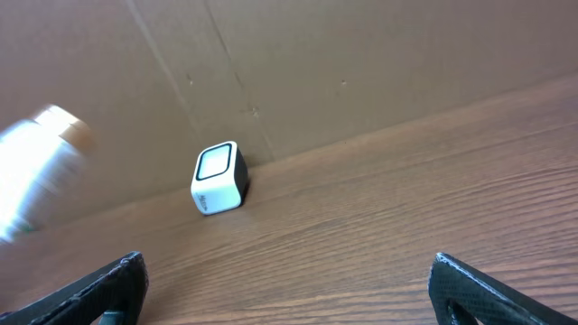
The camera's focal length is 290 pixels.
If this photo were converted to a disparity image with closer points shown lighter, which would be darker, the scanner @ (219, 177) or the blurred tube @ (41, 171)? The scanner
Would a gripper starting at the right edge of the image have more or less risk of hitting the blurred tube @ (41, 171) than one at the left edge? Less
Splitting the picture with one vertical line so the scanner @ (219, 177) and the blurred tube @ (41, 171) land on different sides, which side gets the blurred tube @ (41, 171): right or left? Left
Suppose a depth sensor read the scanner @ (219, 177) as exactly as far away as the blurred tube @ (41, 171), and the reading for the blurred tube @ (41, 171) was accurate. Was the reading for the scanner @ (219, 177) too high or too low? Too low
